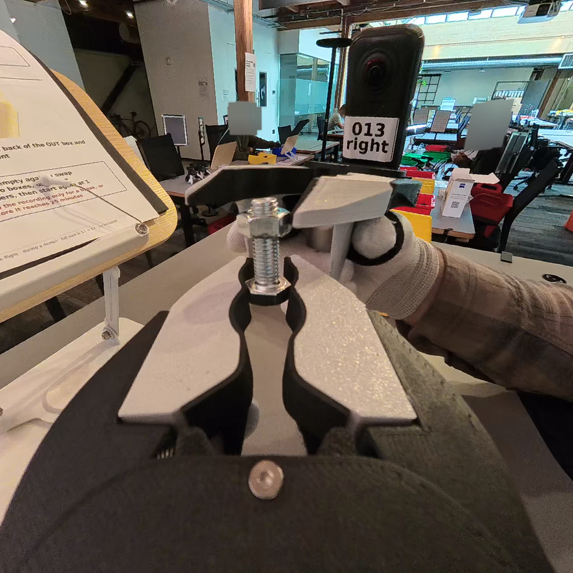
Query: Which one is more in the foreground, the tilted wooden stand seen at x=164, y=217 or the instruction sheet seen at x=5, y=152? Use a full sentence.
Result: From the camera's viewpoint, the closer of the tilted wooden stand seen at x=164, y=217 and the instruction sheet seen at x=5, y=152 is the instruction sheet.
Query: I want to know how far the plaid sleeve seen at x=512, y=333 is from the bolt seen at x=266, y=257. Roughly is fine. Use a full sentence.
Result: The segment joining the plaid sleeve seen at x=512, y=333 and the bolt seen at x=266, y=257 has a length of 26 cm.
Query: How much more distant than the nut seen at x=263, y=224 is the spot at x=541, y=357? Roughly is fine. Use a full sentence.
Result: The difference in camera distance, the spot at x=541, y=357 minus the nut seen at x=263, y=224, is 17 cm.
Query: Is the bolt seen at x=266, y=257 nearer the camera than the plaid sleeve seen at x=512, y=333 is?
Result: yes
